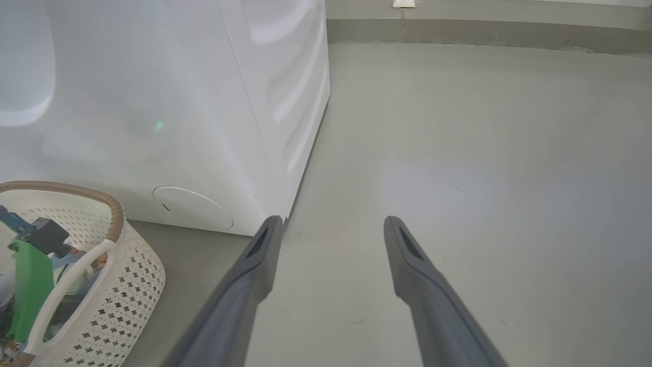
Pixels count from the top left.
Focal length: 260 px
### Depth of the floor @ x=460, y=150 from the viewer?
47.5 centimetres

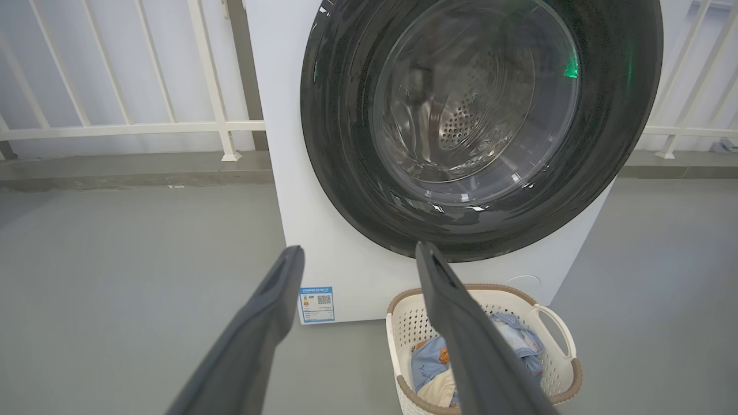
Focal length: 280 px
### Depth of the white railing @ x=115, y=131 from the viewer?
108.5 centimetres

